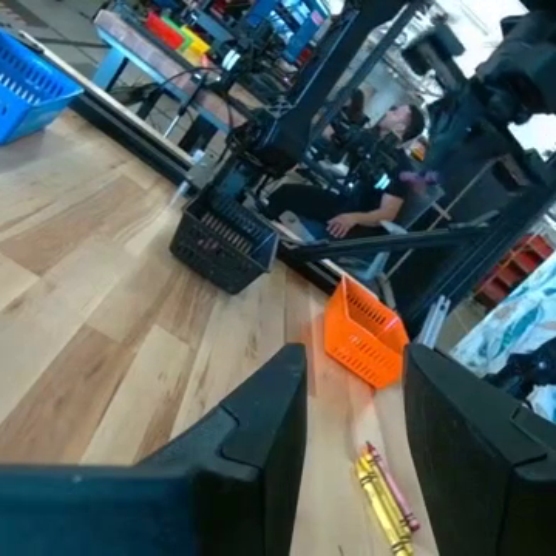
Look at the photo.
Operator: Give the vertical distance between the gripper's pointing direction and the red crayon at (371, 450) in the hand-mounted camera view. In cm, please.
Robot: down: 26.4 cm
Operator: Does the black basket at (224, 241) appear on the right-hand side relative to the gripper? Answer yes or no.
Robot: no
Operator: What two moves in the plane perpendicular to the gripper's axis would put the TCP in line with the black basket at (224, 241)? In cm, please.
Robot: left: 10.8 cm; down: 8.4 cm
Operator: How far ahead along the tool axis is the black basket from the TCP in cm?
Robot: 41.2 cm
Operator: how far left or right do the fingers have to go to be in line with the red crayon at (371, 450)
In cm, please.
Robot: right: 4.3 cm
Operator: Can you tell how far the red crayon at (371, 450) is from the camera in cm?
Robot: 48.6 cm
